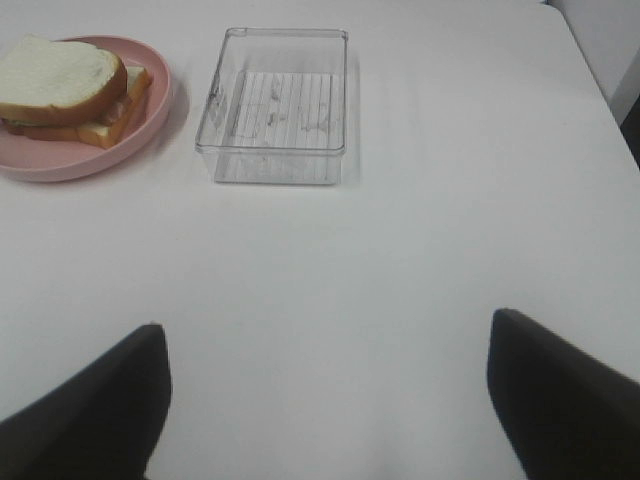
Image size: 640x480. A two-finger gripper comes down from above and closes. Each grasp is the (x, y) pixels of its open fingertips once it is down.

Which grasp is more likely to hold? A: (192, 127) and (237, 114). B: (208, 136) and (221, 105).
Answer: A

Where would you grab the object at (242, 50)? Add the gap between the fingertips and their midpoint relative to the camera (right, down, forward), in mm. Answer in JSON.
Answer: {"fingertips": [[192, 99], [246, 93]], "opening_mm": 55, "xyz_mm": [-102, -129, 513]}

